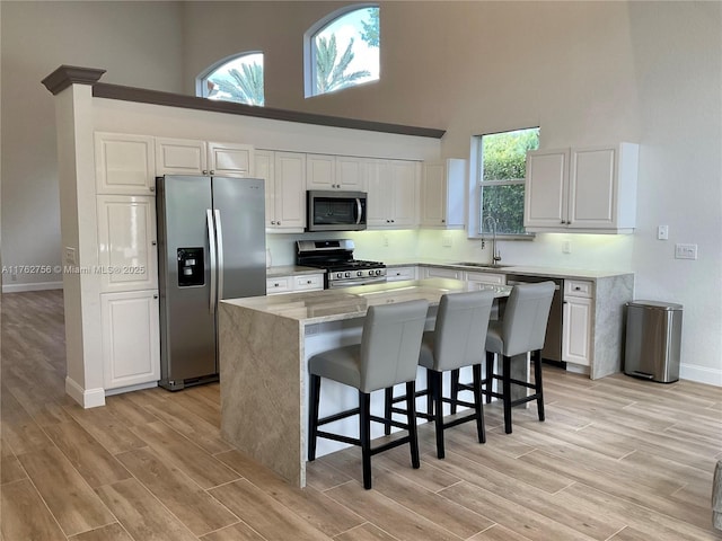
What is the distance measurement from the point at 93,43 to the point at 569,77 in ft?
28.2

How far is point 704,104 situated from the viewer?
497 cm

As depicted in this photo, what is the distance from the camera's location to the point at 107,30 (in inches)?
417

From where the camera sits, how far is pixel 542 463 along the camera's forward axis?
3428mm

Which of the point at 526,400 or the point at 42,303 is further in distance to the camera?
the point at 42,303

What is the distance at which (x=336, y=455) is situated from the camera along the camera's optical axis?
3539 millimetres

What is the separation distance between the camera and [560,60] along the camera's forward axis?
5.89 meters

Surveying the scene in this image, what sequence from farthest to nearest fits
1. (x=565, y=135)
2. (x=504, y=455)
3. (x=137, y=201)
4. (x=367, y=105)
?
1. (x=367, y=105)
2. (x=565, y=135)
3. (x=137, y=201)
4. (x=504, y=455)

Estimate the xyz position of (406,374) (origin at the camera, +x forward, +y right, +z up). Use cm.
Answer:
(325, 26, -59)

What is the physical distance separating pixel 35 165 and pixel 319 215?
6593 millimetres

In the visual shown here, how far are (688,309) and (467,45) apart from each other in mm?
3771

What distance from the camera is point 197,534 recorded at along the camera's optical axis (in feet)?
8.73

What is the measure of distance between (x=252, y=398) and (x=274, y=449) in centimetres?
34

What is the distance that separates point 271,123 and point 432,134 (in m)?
2.23

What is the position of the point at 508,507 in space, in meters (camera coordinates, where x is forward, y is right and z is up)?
(2.91, 0.74, -1.19)

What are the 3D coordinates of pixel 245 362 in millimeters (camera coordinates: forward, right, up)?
(3477, -694, -551)

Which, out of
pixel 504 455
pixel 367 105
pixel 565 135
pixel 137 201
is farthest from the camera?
pixel 367 105

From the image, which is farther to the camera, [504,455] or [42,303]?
[42,303]

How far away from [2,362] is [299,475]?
13.3 ft

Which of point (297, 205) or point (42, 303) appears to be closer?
point (297, 205)

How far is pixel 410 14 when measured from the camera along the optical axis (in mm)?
7391

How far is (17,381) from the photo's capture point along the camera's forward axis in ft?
16.5

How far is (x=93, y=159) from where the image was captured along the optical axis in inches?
172
